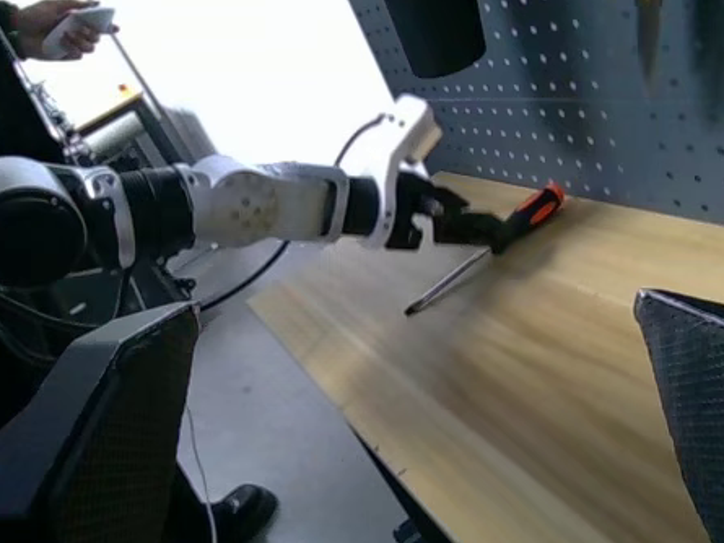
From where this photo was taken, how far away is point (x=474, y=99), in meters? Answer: 0.640 meters.
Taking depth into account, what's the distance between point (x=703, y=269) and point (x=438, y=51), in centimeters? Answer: 24.6 centimeters.
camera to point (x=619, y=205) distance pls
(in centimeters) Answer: 54.8 centimeters.
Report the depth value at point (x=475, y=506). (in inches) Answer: 14.1 inches.
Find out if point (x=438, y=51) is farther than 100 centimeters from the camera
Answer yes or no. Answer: No.
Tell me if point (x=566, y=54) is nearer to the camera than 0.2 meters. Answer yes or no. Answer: No.
